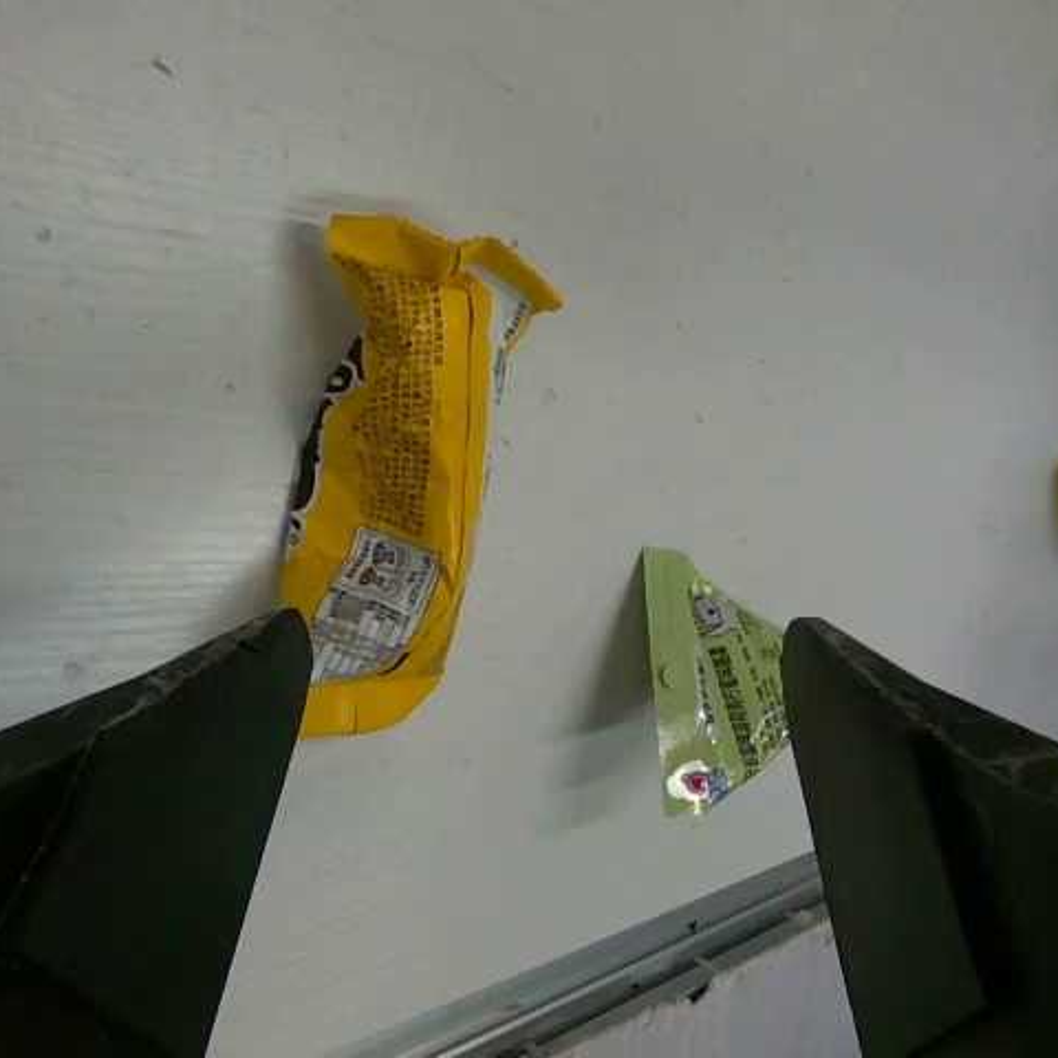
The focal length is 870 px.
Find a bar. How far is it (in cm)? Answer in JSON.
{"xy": [395, 463], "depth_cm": 20.2}
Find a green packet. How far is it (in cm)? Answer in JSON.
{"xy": [710, 673], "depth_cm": 29.5}
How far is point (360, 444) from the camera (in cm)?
20.3
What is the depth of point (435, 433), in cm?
19.8
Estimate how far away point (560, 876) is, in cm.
30.8
